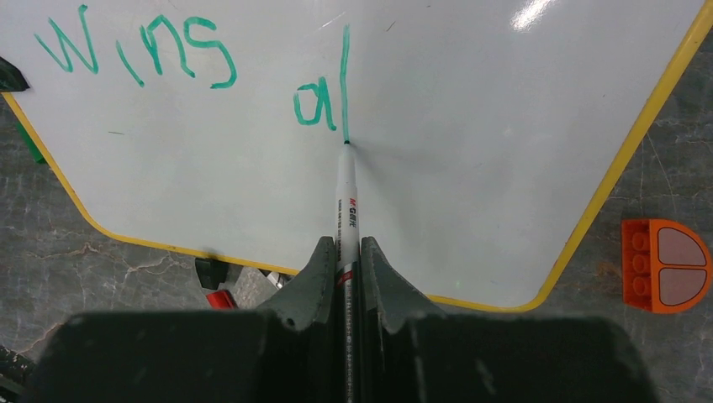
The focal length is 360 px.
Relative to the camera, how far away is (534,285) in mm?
229

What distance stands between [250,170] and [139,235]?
0.136 m

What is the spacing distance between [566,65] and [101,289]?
0.375 meters

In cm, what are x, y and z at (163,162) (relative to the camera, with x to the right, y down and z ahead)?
(-12.1, -2.6, 22.8)

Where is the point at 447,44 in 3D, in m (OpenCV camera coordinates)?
(0.038, -0.066, 0.150)

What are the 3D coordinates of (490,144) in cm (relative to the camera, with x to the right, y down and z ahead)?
(6.5, -2.8, 17.4)

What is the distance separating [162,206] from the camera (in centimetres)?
25.6

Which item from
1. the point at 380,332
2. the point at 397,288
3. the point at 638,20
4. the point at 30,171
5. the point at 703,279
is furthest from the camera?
the point at 30,171

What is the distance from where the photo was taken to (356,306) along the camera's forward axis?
0.337ft

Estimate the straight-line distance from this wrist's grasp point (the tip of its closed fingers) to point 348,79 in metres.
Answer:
0.077

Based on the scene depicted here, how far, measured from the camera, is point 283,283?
0.293m

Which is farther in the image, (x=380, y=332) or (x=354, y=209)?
(x=354, y=209)

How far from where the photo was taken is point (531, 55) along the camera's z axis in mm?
145

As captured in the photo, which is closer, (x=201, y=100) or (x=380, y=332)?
(x=380, y=332)

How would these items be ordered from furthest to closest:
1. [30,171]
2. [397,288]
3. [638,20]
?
[30,171] > [638,20] > [397,288]

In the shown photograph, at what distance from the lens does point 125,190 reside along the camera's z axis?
0.831ft

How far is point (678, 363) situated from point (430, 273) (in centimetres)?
20.2

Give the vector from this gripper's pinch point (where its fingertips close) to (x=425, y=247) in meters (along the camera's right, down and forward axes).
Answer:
(0.045, 0.011, 0.079)

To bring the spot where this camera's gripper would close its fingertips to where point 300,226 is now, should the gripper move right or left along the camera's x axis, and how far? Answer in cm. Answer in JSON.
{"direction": "left", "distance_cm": 3.5}

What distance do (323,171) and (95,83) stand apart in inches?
5.32

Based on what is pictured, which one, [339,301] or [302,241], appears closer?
[339,301]

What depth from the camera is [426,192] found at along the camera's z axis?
0.200 metres

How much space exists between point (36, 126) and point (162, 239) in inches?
4.26

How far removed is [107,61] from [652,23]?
24.5cm

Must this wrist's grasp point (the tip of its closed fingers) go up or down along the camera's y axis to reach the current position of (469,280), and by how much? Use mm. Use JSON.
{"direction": "down", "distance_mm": 34}

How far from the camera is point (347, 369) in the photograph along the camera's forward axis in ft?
0.284

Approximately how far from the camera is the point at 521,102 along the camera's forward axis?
0.158 metres
